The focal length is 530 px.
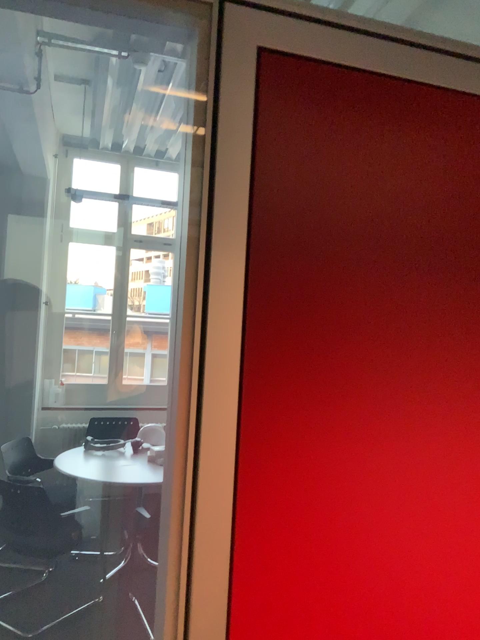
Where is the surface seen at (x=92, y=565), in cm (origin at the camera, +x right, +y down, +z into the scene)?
(-101, 173, 365)

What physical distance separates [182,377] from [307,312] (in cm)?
19

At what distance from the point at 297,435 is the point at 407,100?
0.52 meters

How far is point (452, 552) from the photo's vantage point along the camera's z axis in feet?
2.65

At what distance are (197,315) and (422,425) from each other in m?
0.38

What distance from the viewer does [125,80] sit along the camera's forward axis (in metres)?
3.77

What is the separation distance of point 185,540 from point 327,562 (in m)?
0.21

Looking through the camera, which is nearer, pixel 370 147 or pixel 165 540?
pixel 165 540

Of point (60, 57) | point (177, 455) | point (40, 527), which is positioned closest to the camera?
point (177, 455)

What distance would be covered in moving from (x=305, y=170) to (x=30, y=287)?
15.1ft

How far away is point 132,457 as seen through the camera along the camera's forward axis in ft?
12.8

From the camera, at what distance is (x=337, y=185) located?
2.48 ft

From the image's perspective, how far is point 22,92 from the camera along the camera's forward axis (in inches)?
121

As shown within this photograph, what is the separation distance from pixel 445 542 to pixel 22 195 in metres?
4.69

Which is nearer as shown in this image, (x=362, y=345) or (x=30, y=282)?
(x=362, y=345)

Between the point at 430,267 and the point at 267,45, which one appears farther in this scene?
the point at 430,267

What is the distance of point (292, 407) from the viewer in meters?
0.73

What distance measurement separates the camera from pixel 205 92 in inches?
27.8

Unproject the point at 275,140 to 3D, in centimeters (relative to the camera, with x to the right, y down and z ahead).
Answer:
(5, -24, 73)

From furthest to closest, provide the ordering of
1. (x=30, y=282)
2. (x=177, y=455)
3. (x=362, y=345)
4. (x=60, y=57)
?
(x=30, y=282) > (x=60, y=57) > (x=362, y=345) > (x=177, y=455)

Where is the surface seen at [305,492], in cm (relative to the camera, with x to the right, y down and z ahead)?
(9, 25, 74)

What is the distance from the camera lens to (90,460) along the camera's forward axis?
12.2ft

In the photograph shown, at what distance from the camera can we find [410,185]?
2.59ft
